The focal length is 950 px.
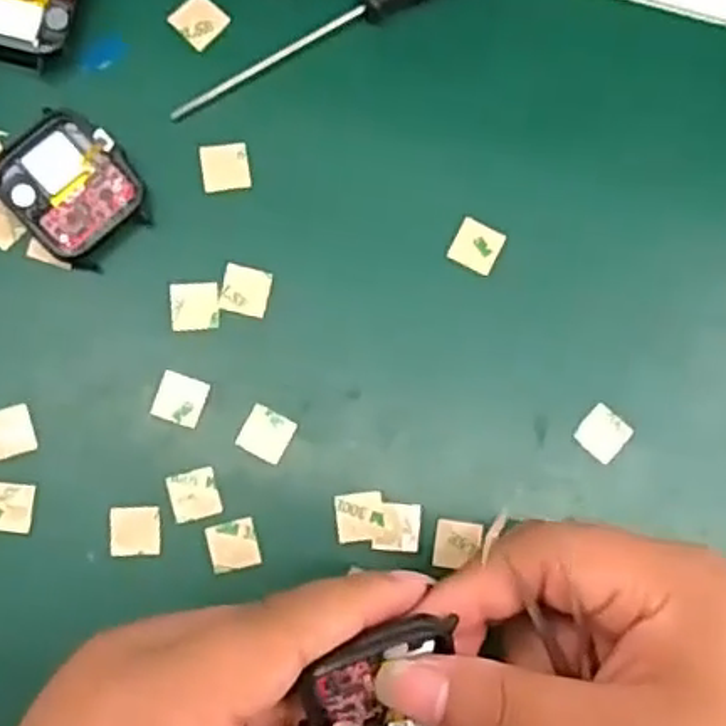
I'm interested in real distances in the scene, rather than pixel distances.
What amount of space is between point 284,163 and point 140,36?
0.06 meters

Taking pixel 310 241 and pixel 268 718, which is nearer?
pixel 268 718

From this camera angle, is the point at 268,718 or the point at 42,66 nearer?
the point at 268,718

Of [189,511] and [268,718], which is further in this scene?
[189,511]

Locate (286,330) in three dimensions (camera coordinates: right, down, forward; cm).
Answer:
(-2.6, -1.0, 31.5)

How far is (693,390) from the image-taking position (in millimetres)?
325

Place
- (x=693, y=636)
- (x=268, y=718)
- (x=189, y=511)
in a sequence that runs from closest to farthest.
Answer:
(x=693, y=636) → (x=268, y=718) → (x=189, y=511)

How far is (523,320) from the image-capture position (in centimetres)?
32.2

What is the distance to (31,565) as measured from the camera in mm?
297

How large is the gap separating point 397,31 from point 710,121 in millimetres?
119

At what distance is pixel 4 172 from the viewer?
0.31 m

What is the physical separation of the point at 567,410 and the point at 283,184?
12.2 centimetres

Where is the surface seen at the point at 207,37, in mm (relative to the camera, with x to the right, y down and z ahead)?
(-53, -109, 327)

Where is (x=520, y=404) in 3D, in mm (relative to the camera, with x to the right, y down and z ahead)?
(52, 14, 317)

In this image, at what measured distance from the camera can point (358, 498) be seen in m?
0.31

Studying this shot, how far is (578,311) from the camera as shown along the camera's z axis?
32.6cm

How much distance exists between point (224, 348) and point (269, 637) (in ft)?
0.36

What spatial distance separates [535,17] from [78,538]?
0.767 ft

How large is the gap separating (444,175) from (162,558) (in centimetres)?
16.0

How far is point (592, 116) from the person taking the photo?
13.63 inches

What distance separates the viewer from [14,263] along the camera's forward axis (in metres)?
0.31

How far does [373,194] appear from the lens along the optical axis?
0.33m

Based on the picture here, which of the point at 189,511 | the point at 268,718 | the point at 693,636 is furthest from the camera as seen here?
the point at 189,511
